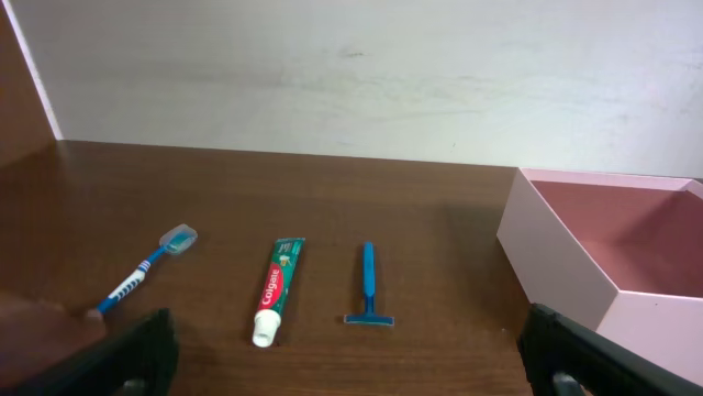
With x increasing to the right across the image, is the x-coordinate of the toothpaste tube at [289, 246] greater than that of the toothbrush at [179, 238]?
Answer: Yes.
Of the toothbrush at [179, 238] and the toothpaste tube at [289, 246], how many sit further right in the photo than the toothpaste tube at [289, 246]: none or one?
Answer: None.
